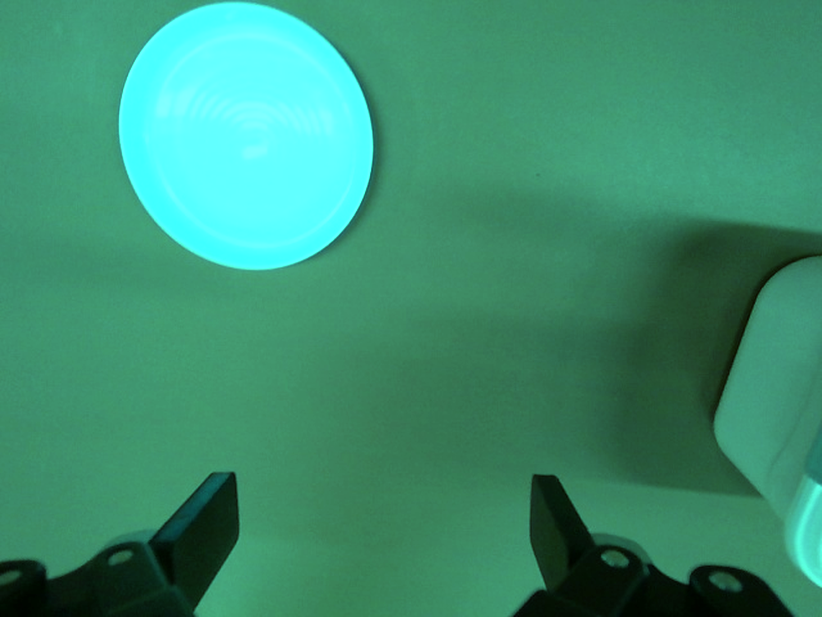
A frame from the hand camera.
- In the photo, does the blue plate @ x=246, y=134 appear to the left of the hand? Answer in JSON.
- {"answer": true}
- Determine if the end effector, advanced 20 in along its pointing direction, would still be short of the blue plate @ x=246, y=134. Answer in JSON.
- {"answer": false}
